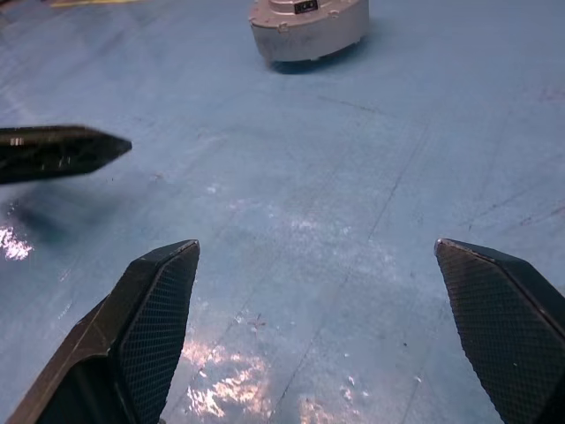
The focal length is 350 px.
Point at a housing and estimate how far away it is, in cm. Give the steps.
Pixel: (310, 31)
Opposite edges: (252, 34), (367, 34)
Size in pixels = 367 - 252 = 115 px
Actual size ≈ 8.9 cm
Distance = focal length · actual size / size in pixels = 350 · 8.9 / 115 = 27.1 cm
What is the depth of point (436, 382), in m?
0.115
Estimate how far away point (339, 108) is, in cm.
23.0
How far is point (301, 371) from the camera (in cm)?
12.8
